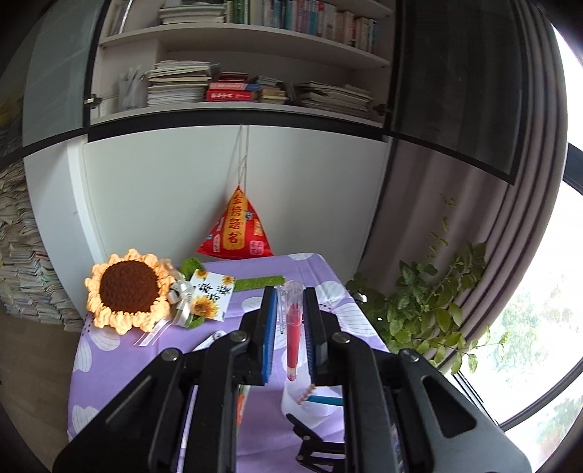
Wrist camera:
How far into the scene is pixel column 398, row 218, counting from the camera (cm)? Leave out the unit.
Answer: 84.7
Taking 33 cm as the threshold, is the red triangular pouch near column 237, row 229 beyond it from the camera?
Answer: yes
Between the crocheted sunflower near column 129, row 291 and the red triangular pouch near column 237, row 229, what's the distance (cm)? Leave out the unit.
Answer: 32.3
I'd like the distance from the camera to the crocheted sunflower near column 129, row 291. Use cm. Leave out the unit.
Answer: 30.6
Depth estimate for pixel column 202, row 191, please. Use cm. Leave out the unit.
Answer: 61.2
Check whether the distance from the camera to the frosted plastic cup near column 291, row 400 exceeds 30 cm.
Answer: no
